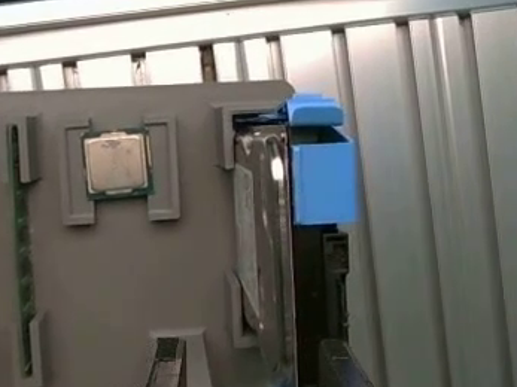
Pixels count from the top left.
How wide is the processor chip at (116, 155) where the fingers would close on it? In mm, please. A rough figure will do.
~35 millimetres
